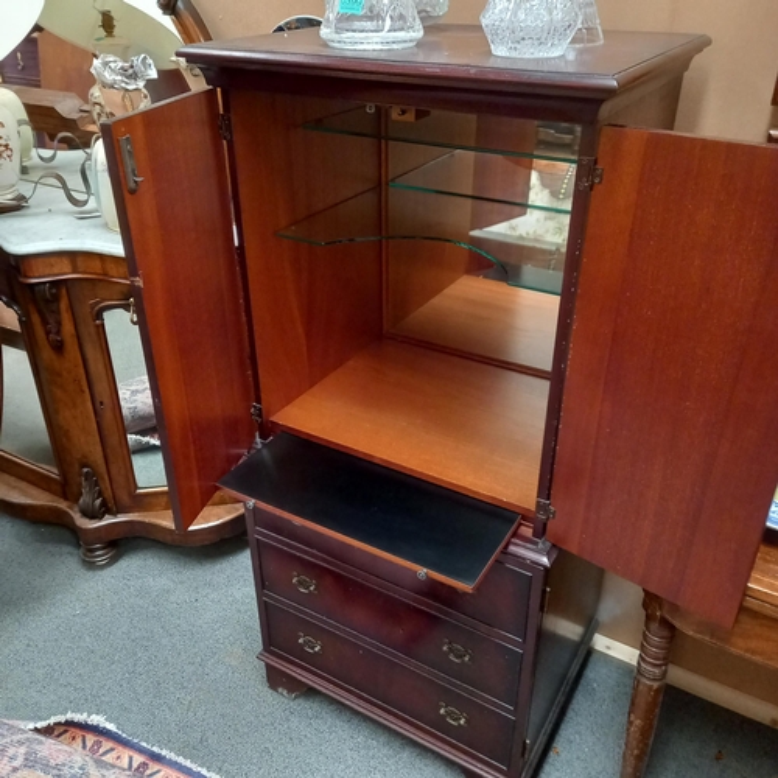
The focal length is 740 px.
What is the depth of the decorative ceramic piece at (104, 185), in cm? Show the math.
Endpoints: (95, 138), (112, 230)
Physical span ≈ 18.9 cm
Apparent span = √((112 - 95)² + (230 - 138)²) = 94 px
Distance from the camera = focal length × physical span / apparent span = 740 × 18.9 / 94 = 148.8 cm
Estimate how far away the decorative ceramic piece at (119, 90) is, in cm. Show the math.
Endpoints: (98, 55), (98, 126)
Physical span ≈ 13.7 cm
Apparent span = 126 - 55 = 71 px
Distance from the camera = focal length × physical span / apparent span = 740 × 13.7 / 71 = 142.8 cm
